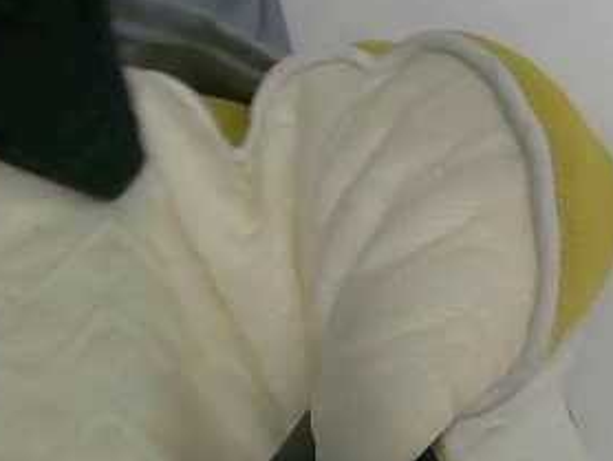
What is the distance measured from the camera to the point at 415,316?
0.118m

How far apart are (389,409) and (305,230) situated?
0.123 ft

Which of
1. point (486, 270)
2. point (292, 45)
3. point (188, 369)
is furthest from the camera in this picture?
point (292, 45)

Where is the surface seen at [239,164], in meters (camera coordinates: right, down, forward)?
(-0.011, -0.011, 0.155)

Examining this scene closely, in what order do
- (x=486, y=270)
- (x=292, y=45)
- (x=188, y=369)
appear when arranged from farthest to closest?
(x=292, y=45) → (x=188, y=369) → (x=486, y=270)

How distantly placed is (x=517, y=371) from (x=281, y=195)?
50 mm

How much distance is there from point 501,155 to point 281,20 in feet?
0.864

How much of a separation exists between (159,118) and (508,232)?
0.073 metres

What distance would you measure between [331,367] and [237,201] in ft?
0.142

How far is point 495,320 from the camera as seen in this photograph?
11.8 cm

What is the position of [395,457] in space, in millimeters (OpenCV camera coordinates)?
(11, 29, 110)

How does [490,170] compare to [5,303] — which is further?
[5,303]

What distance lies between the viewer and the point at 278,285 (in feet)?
0.473

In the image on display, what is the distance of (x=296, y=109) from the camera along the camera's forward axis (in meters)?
0.150

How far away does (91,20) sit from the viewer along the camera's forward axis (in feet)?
0.491

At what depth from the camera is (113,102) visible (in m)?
0.159

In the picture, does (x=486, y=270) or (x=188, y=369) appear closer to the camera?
(x=486, y=270)

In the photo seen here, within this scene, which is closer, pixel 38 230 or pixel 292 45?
pixel 38 230

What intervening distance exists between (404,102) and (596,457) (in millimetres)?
194

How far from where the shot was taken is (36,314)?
17.8 cm

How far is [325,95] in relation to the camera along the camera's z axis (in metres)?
0.146

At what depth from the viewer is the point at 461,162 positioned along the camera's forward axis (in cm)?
12.9

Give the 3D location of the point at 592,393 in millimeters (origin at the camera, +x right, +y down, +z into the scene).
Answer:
(100, 57, 294)
